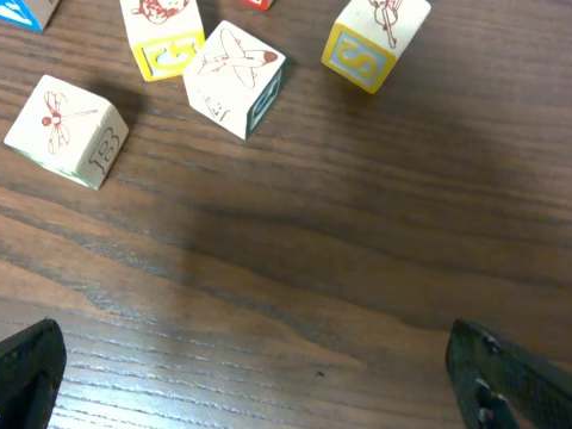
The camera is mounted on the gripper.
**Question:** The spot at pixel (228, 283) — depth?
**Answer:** About 16.1 cm

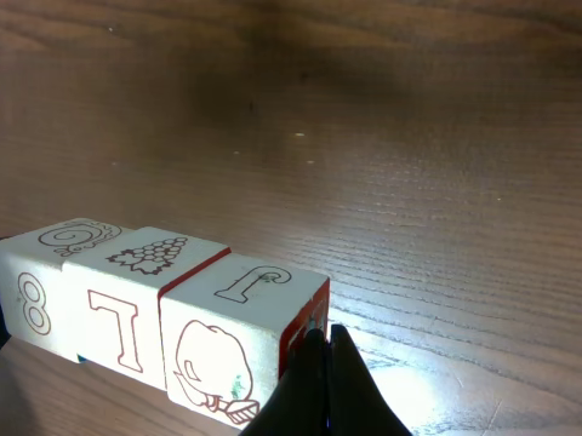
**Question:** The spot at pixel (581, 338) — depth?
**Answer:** About 19.1 cm

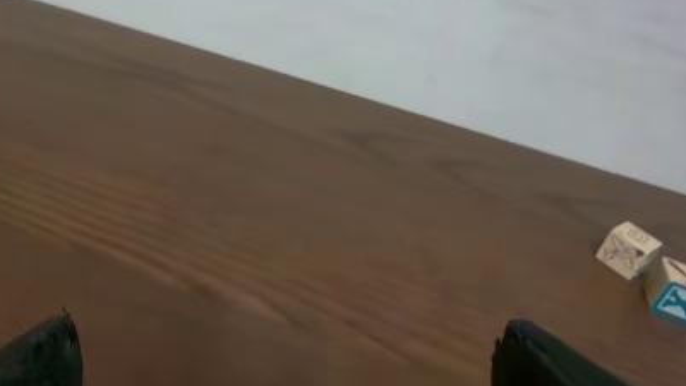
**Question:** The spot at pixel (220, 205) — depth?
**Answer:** About 39.8 cm

